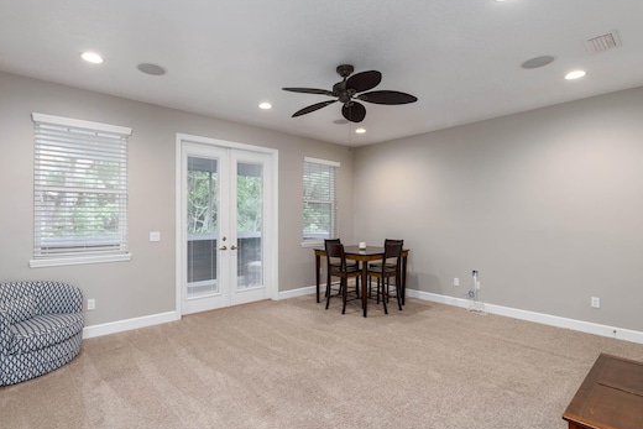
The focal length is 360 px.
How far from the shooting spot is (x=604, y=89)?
4.01m

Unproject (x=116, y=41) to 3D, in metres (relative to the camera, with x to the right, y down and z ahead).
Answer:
(-1.62, -1.36, 2.81)

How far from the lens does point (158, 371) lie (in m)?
2.94

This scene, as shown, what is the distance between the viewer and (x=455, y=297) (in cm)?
537

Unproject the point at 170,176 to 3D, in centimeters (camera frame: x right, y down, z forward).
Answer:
(-188, -47, 440)

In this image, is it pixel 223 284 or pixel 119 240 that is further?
pixel 223 284

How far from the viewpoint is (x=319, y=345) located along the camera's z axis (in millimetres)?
3618

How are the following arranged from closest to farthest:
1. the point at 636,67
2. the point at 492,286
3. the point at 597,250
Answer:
the point at 636,67 < the point at 597,250 < the point at 492,286

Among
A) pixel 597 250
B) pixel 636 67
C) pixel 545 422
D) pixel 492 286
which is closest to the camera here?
pixel 545 422

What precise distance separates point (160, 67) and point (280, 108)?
59.9 inches

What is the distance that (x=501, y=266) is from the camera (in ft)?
16.2

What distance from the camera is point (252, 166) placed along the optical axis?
541cm

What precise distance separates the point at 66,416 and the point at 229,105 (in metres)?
3.43

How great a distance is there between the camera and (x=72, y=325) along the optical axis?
120 inches

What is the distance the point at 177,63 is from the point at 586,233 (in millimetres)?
4720

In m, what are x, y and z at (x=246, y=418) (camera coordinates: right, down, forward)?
(-0.49, 1.32, 2.27)

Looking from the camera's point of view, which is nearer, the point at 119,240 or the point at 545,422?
the point at 545,422

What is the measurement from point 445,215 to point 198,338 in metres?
3.88

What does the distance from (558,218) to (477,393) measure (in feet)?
9.11

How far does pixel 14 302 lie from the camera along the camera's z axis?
119 inches

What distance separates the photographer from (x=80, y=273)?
12.1ft

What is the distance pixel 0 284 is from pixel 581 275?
5990mm
